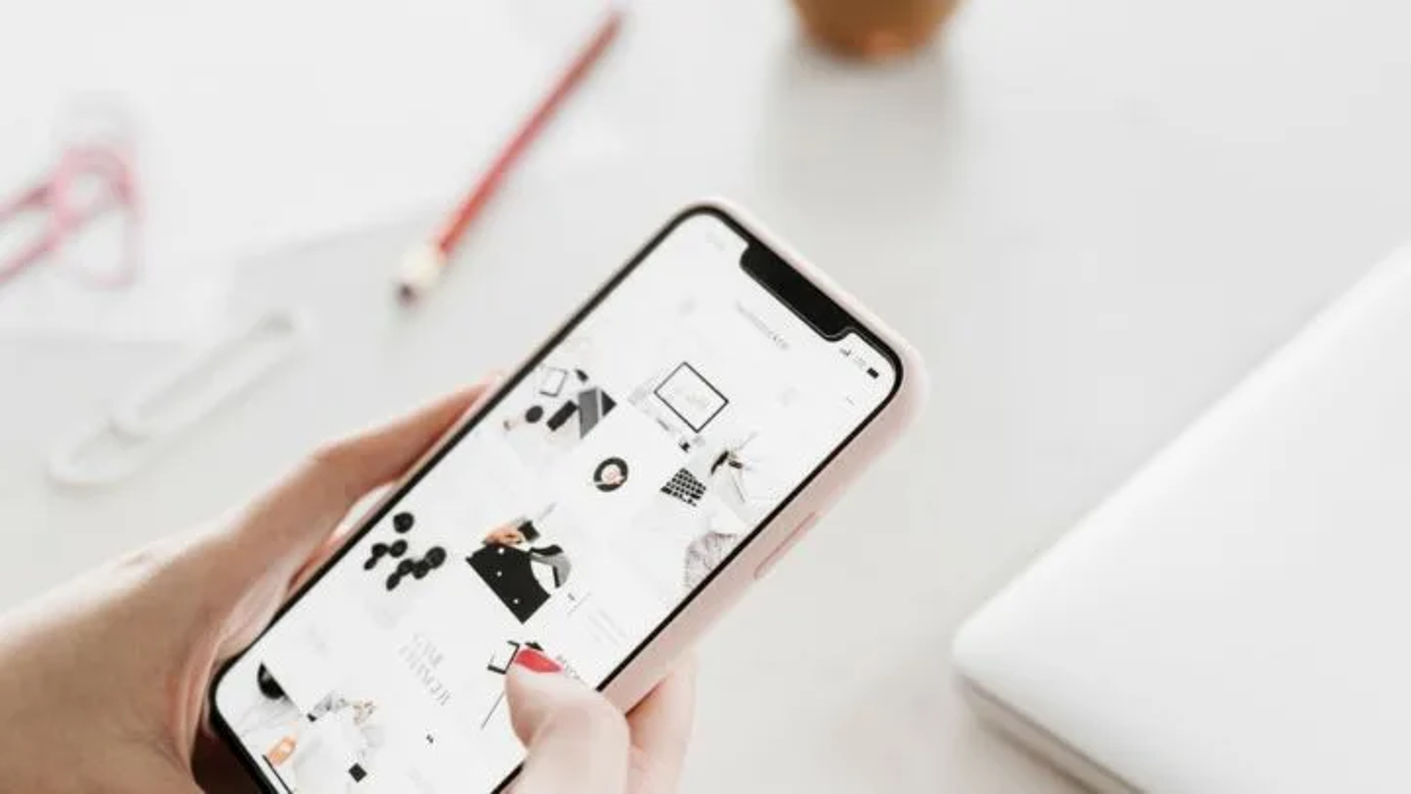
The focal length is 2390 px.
- the pink phone case at pixel <788, 516> distance from lens: 50 centimeters
- d(pixel <1394, 349>, the pink phone case at pixel <788, 516>): 16 centimeters
- measured depth of pixel <1270, 485>: 54 centimeters
- camera-to-pixel <1394, 349> distance: 56 centimeters
- camera range to pixel <902, 389>: 50 centimeters
- depth to pixel <220, 148>: 67 centimeters
- point-to-point distance pixel <902, 389>–pixel <220, 148>: 25 centimeters
